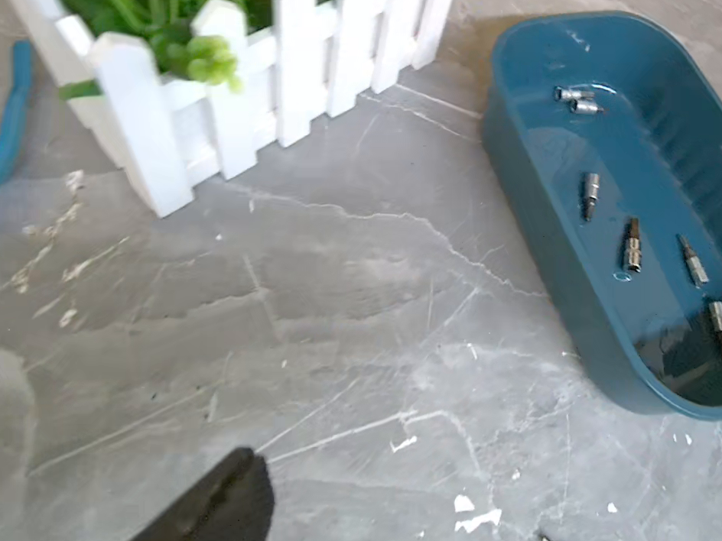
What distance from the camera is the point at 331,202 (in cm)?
31.3

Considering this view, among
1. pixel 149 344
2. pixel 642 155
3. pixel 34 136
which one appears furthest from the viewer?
pixel 642 155

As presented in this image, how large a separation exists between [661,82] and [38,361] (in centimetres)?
39.3

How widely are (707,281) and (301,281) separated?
0.861 feet

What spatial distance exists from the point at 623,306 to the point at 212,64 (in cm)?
25.9

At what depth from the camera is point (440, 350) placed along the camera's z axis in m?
0.29

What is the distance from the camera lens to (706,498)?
10.61 inches

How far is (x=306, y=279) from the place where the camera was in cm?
29.6

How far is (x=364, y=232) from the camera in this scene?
0.31 meters

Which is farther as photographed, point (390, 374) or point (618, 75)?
point (618, 75)

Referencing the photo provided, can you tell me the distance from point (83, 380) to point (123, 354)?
0.02m

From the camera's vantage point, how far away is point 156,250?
0.965 feet

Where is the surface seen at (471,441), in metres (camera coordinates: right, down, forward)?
(0.059, 0.082, 0.273)

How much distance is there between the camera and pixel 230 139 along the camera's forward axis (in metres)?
0.28

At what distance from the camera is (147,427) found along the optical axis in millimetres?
267

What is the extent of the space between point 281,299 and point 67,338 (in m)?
0.09

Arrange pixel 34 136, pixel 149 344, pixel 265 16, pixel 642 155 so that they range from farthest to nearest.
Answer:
pixel 642 155 → pixel 34 136 → pixel 149 344 → pixel 265 16

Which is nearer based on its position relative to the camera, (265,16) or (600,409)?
(265,16)

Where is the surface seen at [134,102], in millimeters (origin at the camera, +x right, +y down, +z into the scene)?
(-83, -62, 219)

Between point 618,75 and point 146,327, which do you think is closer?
point 146,327

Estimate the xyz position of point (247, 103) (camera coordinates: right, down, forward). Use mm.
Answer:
(-53, -78, 264)

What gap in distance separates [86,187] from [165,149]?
72 millimetres

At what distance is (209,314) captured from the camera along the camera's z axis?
28.6 centimetres
